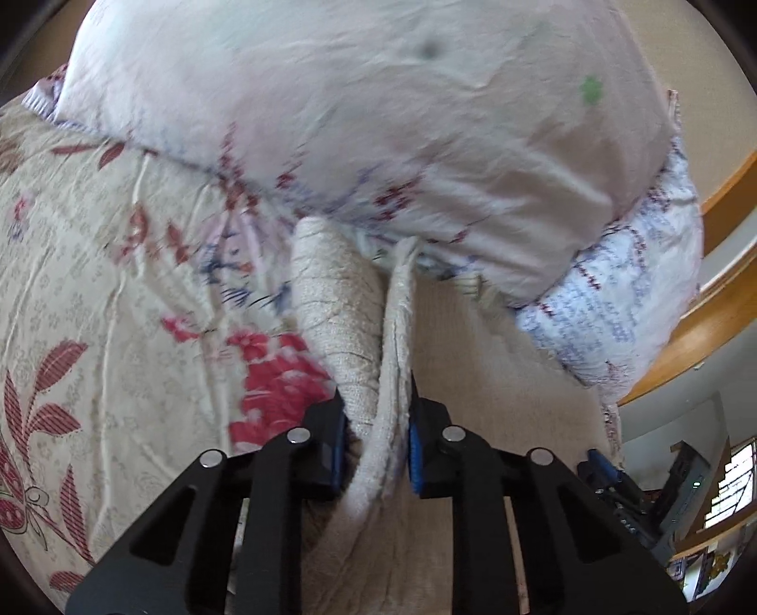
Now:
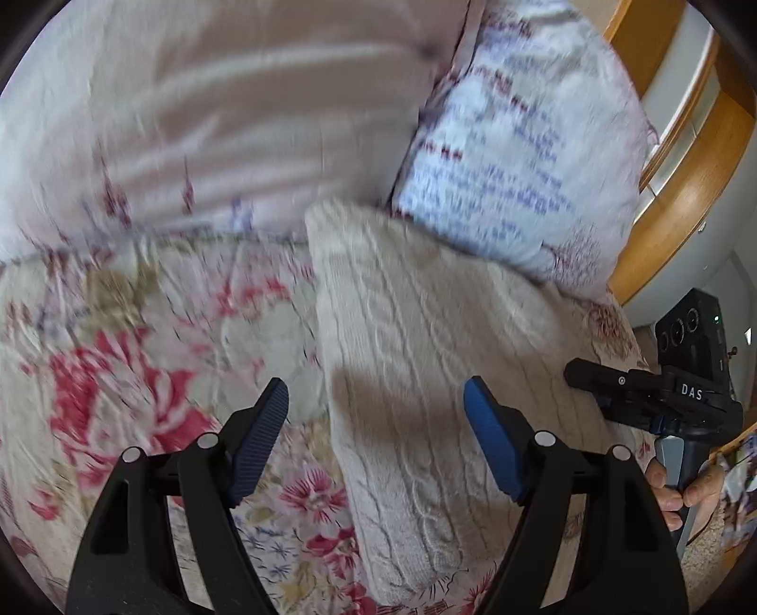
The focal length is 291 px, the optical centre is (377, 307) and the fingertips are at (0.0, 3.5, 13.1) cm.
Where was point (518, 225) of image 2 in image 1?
[603, 345]
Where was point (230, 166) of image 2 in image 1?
[500, 235]
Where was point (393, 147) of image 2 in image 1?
[566, 264]
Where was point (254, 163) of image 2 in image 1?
[514, 244]
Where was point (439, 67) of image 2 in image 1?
[613, 218]
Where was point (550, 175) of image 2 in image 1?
[634, 317]
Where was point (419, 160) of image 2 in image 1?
[572, 278]
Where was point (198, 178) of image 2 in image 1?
[477, 229]
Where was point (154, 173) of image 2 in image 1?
[460, 205]
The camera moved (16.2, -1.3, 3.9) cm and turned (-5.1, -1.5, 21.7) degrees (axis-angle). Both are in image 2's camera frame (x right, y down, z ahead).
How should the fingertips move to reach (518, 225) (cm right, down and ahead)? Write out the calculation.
In image 1: (603, 345)
Lens distortion: too large to triangulate
Estimated depth: about 24.8 cm
Right of the camera: about 13.6 cm
Down from the camera: about -7.9 cm
From the fingertips = (right, down, depth) - fingertips = (13.6, -7.9, 24.8) - (0.0, 3.5, 13.1) = (13.6, -11.4, 11.7) cm
Would the fingertips close on that exact spot? no
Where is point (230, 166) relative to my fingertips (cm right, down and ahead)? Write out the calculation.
In image 1: (500, 235)
Lens distortion: too large to triangulate
Estimated depth: about 15.0 cm
Right of the camera: about -9.2 cm
Down from the camera: about -8.9 cm
From the fingertips = (right, down, depth) - fingertips = (-9.2, -8.9, 15.0) - (0.0, 3.5, 13.1) = (-9.2, -12.4, 1.9) cm
Would the fingertips close on that exact spot? no
